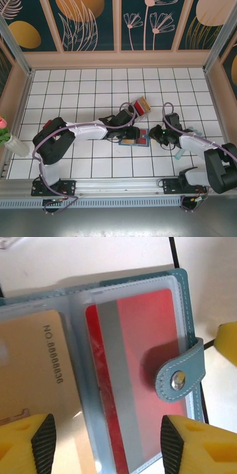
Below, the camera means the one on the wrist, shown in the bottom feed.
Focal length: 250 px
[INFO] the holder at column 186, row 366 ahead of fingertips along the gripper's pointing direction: 43 mm.
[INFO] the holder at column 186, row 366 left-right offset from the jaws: Right by 42 mm.
